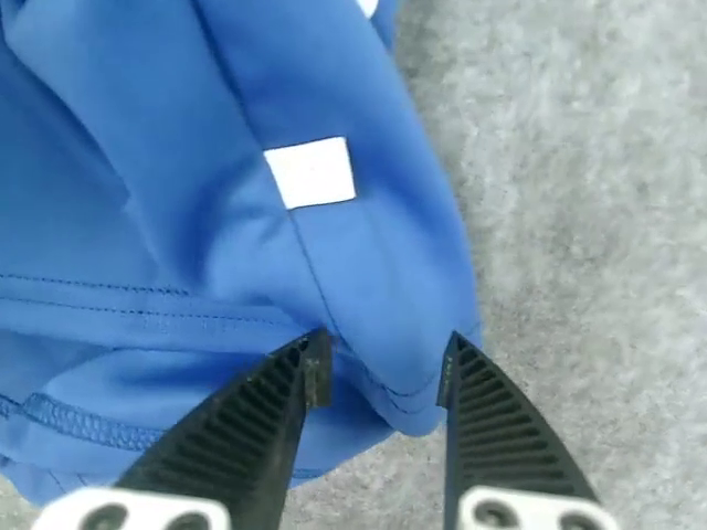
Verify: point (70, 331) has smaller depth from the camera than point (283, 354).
No
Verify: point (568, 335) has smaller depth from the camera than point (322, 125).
No
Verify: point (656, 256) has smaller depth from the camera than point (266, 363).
No
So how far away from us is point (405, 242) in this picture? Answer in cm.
Point (405, 242) has a depth from the camera of 14.5cm.
